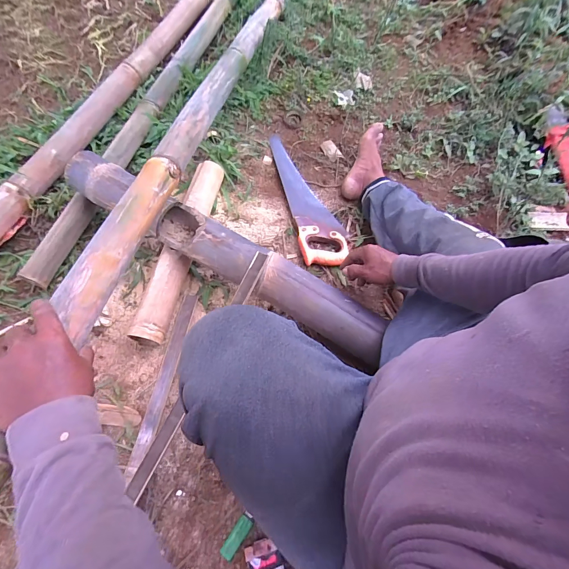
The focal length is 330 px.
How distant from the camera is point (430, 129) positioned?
1.04m

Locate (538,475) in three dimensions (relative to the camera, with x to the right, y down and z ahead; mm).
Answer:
(101, 75, 132)

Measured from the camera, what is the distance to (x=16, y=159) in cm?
90.3

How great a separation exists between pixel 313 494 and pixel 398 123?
1.07 metres

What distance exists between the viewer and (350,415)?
35.3cm

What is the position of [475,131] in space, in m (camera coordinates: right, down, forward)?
(0.573, -0.459, 1.000)

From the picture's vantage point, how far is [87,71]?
1119mm

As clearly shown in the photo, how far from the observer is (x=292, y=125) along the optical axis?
104.0cm

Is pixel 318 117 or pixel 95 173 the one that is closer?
pixel 95 173

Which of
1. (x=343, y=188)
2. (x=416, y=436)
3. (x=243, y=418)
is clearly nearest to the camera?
(x=416, y=436)

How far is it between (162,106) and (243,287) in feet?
2.33

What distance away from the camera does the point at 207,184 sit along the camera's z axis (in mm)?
860

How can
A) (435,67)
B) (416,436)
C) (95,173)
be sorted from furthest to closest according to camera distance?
1. (435,67)
2. (95,173)
3. (416,436)

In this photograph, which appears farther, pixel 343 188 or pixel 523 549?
pixel 343 188

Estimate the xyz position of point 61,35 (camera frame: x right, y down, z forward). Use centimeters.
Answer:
(-80.6, -89.7, 120.2)

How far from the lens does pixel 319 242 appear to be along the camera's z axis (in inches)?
33.10

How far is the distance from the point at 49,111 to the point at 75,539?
1.18 meters

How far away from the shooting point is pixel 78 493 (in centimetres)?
25.8

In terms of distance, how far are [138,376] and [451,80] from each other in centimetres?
129.9

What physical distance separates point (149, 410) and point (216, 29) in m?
1.26

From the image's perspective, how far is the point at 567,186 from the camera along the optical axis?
89.3cm

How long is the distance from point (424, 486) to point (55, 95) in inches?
54.13
